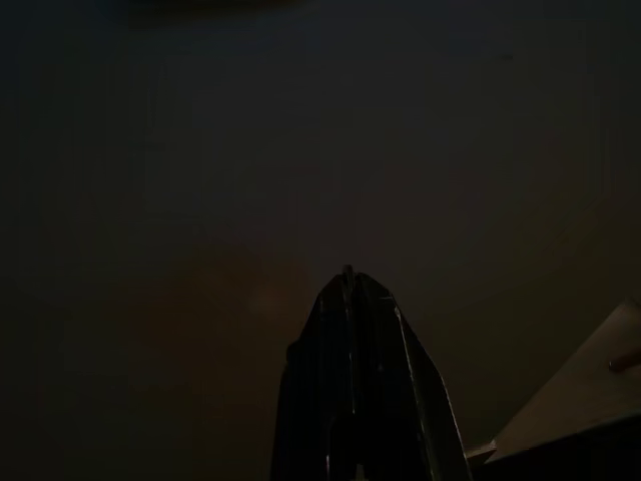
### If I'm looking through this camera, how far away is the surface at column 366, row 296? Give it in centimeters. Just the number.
9.5

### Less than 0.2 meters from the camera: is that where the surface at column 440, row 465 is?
Yep

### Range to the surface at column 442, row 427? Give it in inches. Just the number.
2.7

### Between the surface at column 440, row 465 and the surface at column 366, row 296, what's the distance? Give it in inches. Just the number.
1.6

